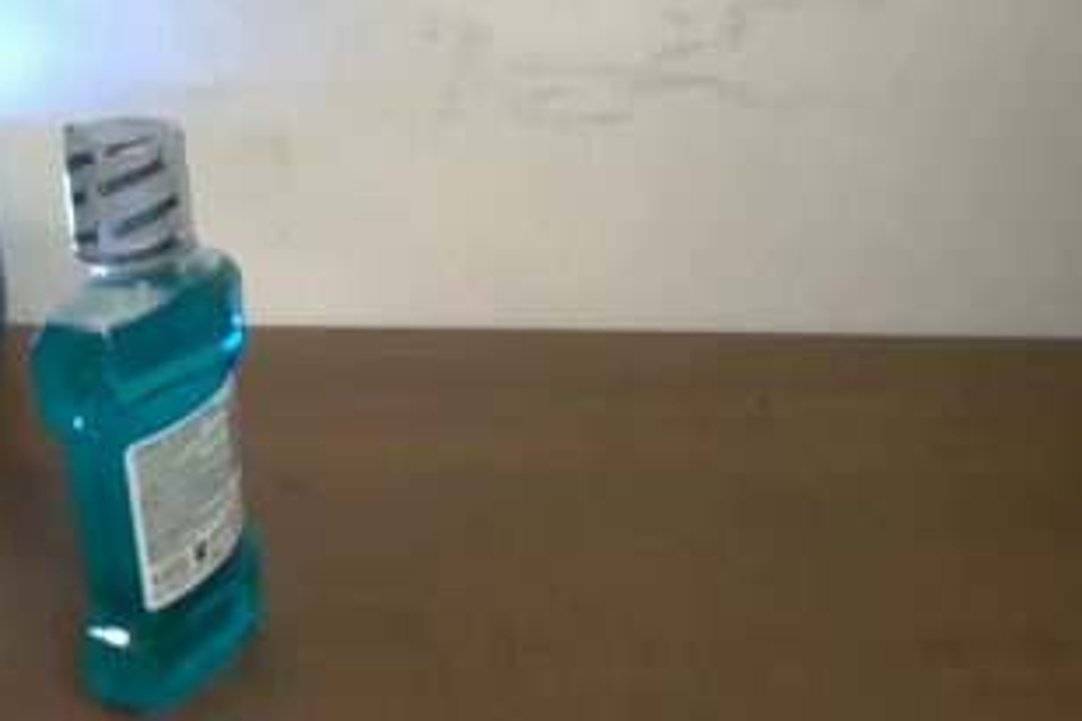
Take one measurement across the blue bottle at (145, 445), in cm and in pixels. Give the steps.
True size ≈ 17.9 cm
Opposite edges: (125, 119), (162, 709)
Size in the image = √((162 - 125)² + (709 - 119)²) = 591 px
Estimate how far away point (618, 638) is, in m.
0.39
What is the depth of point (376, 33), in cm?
55.8
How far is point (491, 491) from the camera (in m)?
0.48
